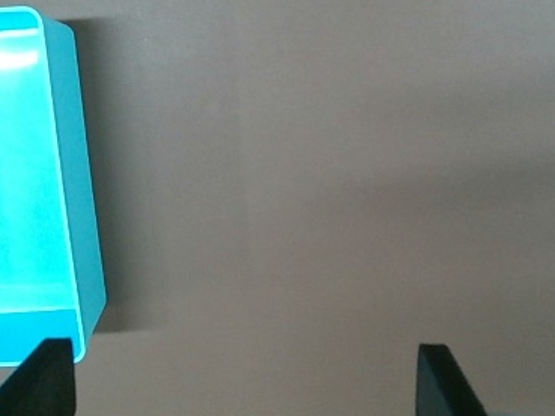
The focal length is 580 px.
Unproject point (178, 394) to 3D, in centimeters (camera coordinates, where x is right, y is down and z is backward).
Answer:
(-11.0, 20.6, -66.7)

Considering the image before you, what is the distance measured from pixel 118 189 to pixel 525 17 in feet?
1.470

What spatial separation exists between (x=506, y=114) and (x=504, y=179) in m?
0.067

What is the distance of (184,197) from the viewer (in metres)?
0.609

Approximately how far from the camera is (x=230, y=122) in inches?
23.18

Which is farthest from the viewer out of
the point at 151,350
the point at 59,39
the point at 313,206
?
the point at 151,350

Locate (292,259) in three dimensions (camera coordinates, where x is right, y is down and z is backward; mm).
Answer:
(16, 53, -625)

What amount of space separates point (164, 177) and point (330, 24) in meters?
0.229

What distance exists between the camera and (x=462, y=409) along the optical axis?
4.75 inches

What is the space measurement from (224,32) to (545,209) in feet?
1.243

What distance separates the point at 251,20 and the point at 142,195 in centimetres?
21.3

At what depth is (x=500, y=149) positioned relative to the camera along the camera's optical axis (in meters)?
0.592

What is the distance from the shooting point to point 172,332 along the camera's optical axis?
0.648 m

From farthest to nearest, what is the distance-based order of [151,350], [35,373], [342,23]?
[151,350]
[342,23]
[35,373]

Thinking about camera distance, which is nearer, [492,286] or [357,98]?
[357,98]

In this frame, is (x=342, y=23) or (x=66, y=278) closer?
(x=342, y=23)

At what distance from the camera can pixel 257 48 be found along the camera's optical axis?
56.9cm

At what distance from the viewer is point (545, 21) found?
559mm

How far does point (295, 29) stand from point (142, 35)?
0.153 m

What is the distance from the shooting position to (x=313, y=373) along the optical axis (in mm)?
659

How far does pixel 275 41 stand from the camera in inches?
22.33

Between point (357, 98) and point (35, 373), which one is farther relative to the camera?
point (357, 98)

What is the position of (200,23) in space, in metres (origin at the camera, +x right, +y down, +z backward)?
(-0.076, -0.183, -0.564)
